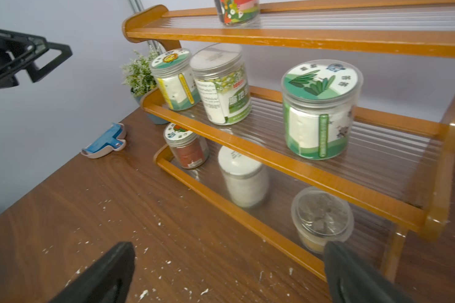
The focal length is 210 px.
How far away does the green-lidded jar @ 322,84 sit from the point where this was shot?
~22.5 cm

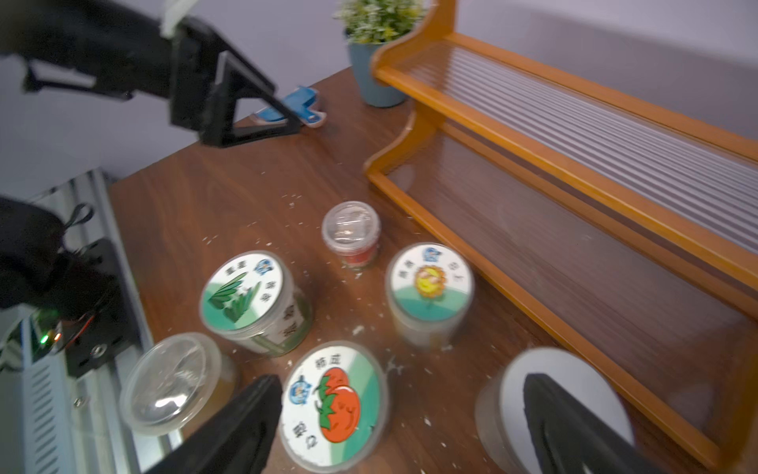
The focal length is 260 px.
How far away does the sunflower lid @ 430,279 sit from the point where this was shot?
~26.3 cm

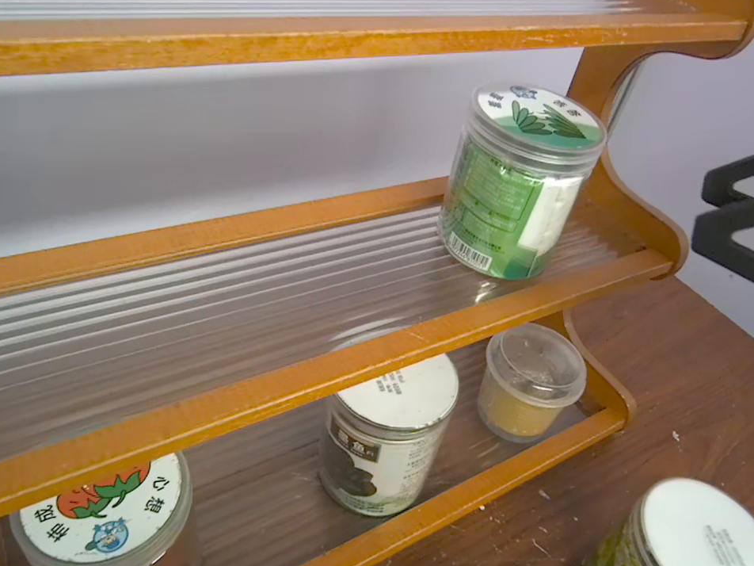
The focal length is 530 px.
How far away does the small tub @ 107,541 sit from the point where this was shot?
~25.6 cm

